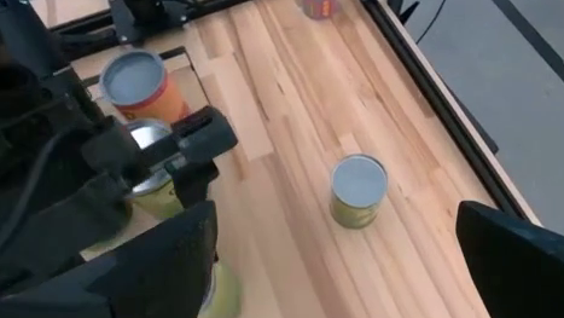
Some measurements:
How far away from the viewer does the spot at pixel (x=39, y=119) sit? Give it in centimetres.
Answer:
about 21.1 cm
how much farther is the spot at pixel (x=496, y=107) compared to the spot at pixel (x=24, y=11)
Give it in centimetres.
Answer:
about 129.0 cm
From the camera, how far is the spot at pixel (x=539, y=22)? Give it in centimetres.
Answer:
about 166.8 cm
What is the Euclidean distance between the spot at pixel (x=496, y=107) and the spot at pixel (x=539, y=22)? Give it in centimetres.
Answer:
about 52.7 cm
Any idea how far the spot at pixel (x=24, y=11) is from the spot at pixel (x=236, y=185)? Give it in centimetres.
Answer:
about 38.2 cm
